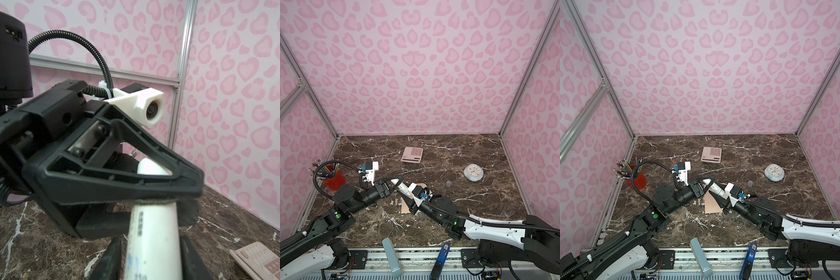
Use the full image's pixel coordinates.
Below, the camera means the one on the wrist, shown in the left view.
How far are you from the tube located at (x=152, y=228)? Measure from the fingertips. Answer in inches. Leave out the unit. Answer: 0.8
